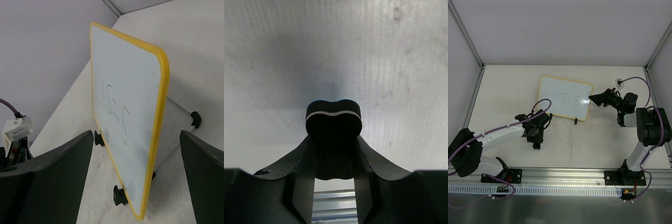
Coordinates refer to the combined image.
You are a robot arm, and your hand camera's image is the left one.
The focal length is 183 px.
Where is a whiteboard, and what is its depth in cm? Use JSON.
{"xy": [122, 84], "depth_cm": 22.0}
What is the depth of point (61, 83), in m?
0.816
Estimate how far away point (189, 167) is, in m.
0.124
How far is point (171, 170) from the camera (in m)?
0.256
